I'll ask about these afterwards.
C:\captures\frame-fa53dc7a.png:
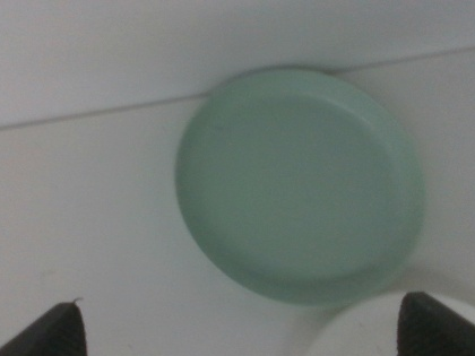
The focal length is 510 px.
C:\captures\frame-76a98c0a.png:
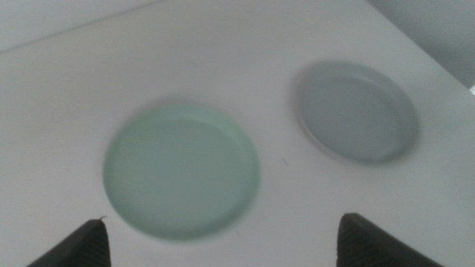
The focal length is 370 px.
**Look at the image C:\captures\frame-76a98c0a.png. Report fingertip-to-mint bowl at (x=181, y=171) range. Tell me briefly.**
36.2 cm in a straight line.

